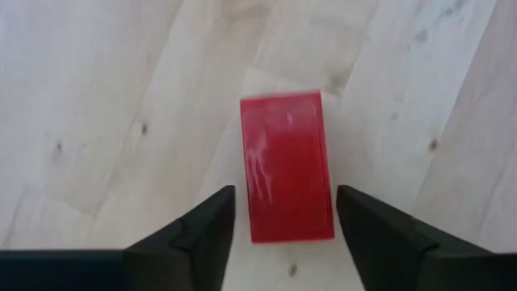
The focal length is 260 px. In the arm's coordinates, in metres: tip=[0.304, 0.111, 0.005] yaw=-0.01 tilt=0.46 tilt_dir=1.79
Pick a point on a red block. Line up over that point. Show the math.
Red block: at (287, 165)
Spot straight below the gripper: (284, 193)
Error right in the picture ≈ 0.002 m
Error up in the picture ≈ 0.012 m
Picture right, in the arm's axes = (cos(yaw), sin(yaw)) = (cos(-0.01), sin(-0.01)) = (1.000, -0.010)
Picture up, in the arm's axes = (-sin(yaw), cos(yaw)) = (0.010, 1.000)
Move = error right × picture right + error up × picture up = 0.002 × (1.000, -0.010) + 0.012 × (0.010, 1.000) = (0.002, 0.012) m
Target = tip + move = (0.304, 0.111) + (0.002, 0.012) = (0.306, 0.123) m
Distance to move = √(0.002² + 0.012²) = 0.012 m
Lined up before the move (within 0.02 m)? 0.012 < 0.02, so yes
